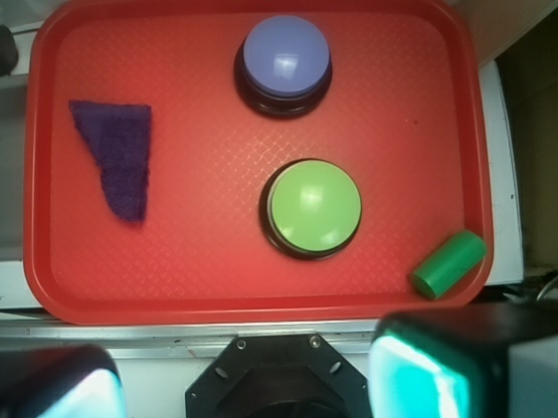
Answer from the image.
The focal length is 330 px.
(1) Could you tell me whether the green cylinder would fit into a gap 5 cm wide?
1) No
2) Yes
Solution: 2)
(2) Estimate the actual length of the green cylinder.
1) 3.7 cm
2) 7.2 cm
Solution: 2)
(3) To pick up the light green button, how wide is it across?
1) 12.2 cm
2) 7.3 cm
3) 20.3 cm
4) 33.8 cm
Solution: 2)
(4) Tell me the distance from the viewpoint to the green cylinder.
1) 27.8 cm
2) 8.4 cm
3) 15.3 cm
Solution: 1)
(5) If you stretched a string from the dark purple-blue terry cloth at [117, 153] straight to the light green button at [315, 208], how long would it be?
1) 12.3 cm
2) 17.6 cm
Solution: 2)
